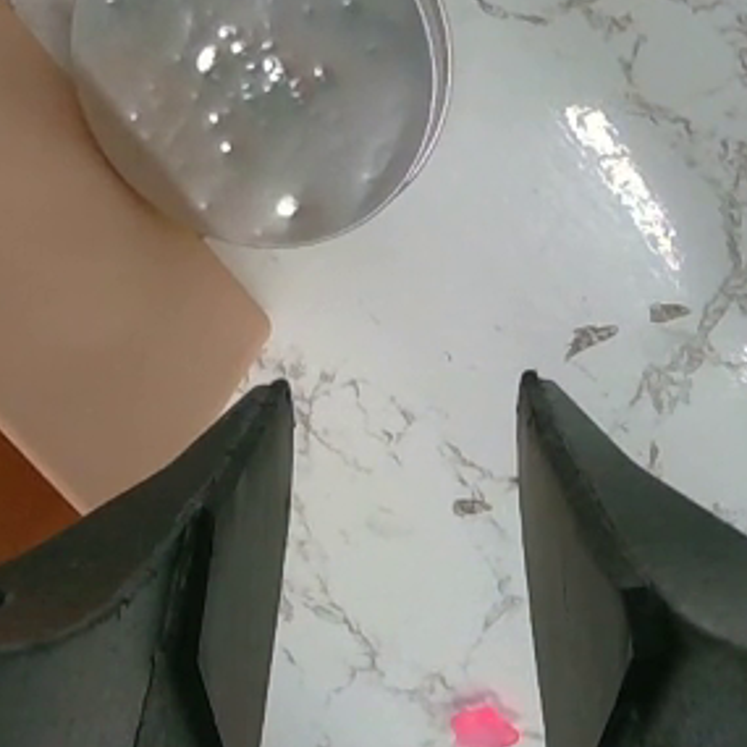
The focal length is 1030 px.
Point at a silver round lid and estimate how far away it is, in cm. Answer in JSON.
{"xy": [260, 45], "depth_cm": 22.2}
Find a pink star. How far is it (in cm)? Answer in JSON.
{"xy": [483, 732], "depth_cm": 31.9}
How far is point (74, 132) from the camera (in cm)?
23.8
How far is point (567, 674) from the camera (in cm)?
9.8
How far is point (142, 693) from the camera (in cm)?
6.6
